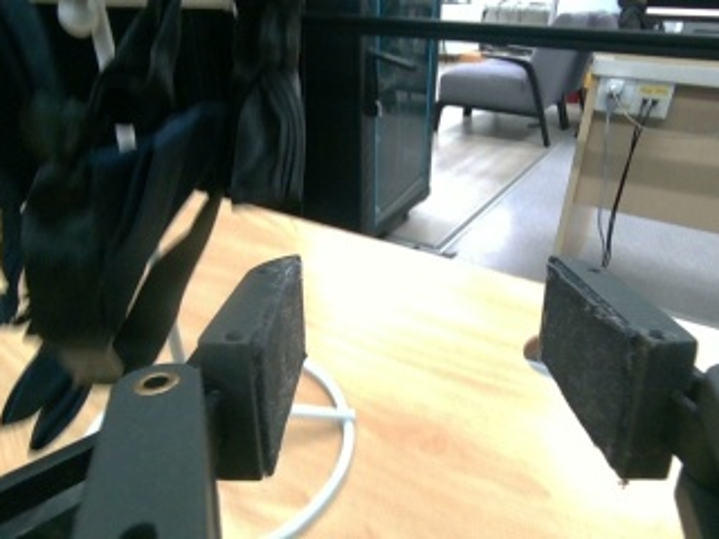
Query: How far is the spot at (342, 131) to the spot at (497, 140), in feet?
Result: About 6.5 feet
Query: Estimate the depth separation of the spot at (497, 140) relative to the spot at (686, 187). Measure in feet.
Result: About 6.4 feet
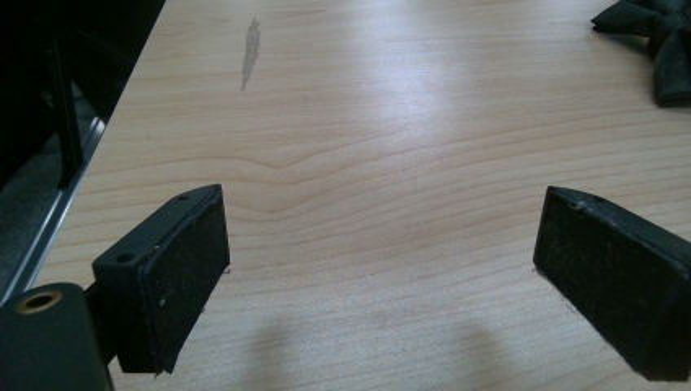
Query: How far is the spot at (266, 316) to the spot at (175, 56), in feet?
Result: About 0.6 feet
